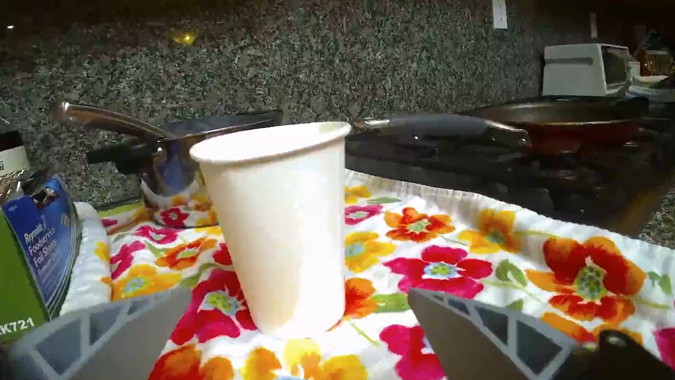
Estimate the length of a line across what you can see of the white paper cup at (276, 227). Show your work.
True size ≈ 12.7 cm
Opposite edges: (269, 127), (285, 338)
Size in the image = sqrt((285 - 269)^2 + (338 - 127)^2) = 212 px
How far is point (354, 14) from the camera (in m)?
0.693
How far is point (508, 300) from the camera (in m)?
0.178
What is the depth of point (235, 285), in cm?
24.1
